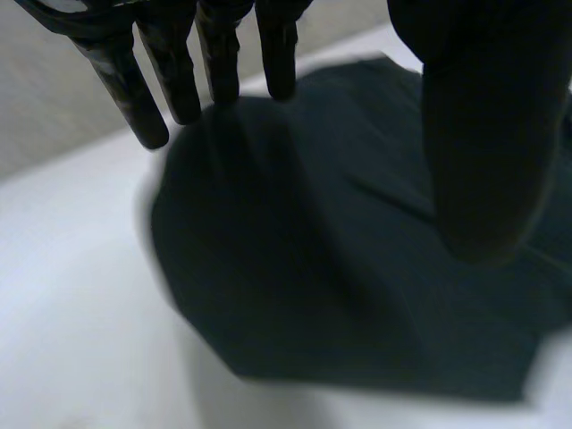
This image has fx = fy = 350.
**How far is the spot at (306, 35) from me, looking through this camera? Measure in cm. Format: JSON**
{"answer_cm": 74.9}

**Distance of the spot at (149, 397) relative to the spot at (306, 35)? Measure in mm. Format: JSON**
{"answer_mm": 739}

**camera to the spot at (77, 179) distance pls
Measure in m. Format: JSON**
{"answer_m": 0.559}

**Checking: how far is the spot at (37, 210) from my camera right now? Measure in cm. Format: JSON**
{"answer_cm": 49.8}

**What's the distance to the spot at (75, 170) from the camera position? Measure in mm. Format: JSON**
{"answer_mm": 594}

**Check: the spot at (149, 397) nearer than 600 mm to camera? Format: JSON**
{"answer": true}

